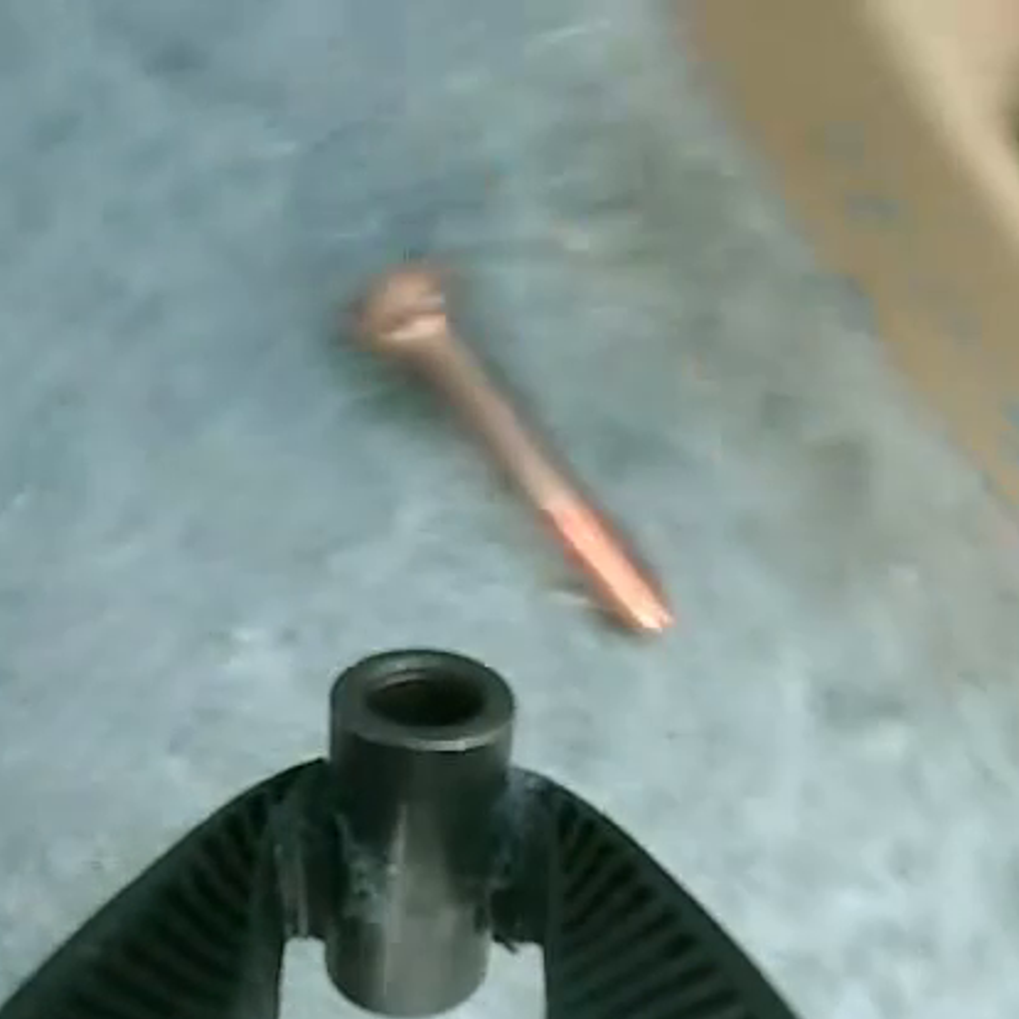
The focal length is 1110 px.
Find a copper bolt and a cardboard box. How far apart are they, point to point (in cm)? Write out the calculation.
Copper bolt: at (404, 311), depth ≈ 17.4 cm
Cardboard box: at (884, 107), depth ≈ 14.7 cm
Gap in the image plane ≈ 6.8 cm
Depth gap = 17.4 - 14.7 = 2.7 cm
Total distance = √(gap in the image plane² + depth gap²) = √(6.8² + 2.7²) = 7.3 cm
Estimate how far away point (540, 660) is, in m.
0.192
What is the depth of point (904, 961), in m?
0.199
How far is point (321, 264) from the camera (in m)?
0.184
